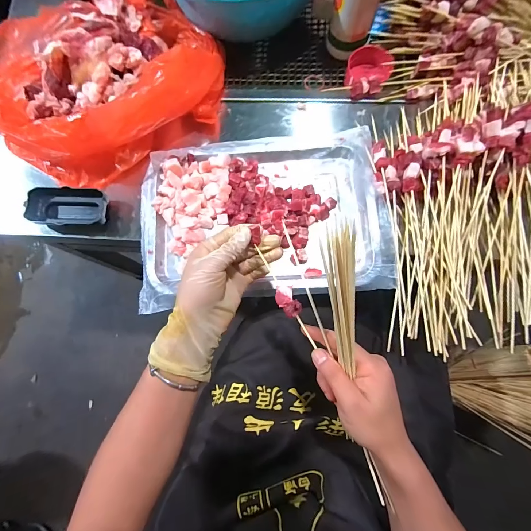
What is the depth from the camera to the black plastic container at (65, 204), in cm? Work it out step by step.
Edges: (24, 207), (107, 207)
Actual size across the view ≈ 11.8 cm
Apparent size = 107 − 24 = 83 px
Focal length ≈ 290 px
Distance = focal length × actual size ÷ apparent size = 290 × 11.8 ÷ 83 = 41.2 cm
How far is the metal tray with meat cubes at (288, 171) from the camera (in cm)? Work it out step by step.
Edges: (141, 233), (388, 209)
Actual size across the view ≈ 33.9 cm
Apparent size = √((388 − 141)² + (233 − 209)²) = 248 px
Distance = focal length × actual size ÷ apparent size = 290 × 33.9 ÷ 248 = 39.6 cm
